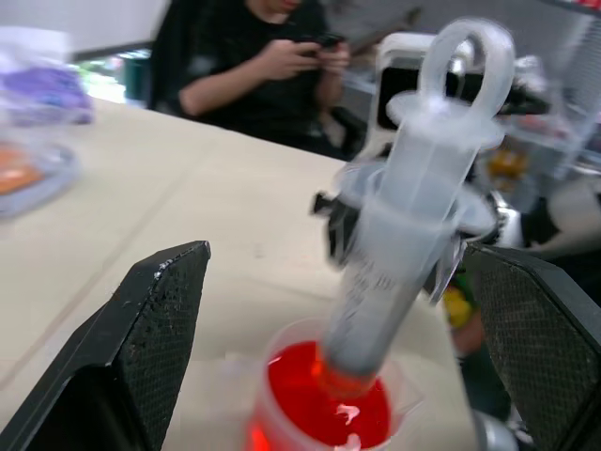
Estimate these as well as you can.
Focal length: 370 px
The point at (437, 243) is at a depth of 13 cm.
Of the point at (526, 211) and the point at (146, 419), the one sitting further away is the point at (526, 211).
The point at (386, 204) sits 14 cm from the camera.
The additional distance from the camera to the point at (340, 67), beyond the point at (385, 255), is 80 cm.
